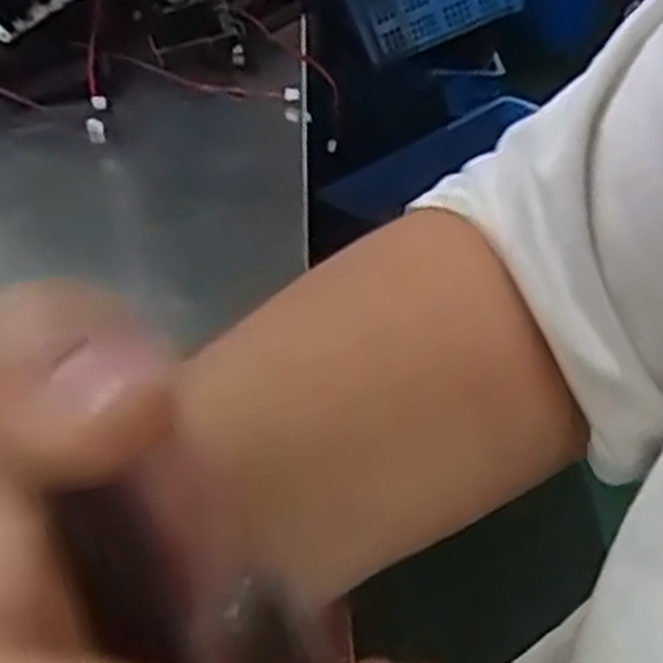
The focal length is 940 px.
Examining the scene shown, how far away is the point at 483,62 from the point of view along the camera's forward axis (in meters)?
1.990

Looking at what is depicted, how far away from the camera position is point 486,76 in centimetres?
199.2

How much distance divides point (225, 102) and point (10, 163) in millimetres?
150

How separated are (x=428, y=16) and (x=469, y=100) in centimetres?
18.8

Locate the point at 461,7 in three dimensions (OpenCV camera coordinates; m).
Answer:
(0.273, -0.676, 1.954)

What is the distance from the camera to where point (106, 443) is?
0.392 ft

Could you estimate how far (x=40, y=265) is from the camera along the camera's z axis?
0.772 m

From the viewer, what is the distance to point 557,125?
1.058ft

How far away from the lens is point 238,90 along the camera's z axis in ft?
2.316

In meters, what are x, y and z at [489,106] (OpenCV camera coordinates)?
(0.331, -0.467, 1.940)

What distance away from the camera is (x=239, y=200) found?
0.798 meters

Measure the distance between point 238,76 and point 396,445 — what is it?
506 mm

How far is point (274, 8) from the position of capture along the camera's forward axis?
30.04 inches

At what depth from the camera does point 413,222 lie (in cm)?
34.3

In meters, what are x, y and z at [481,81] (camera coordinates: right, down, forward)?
(0.320, -0.528, 1.974)
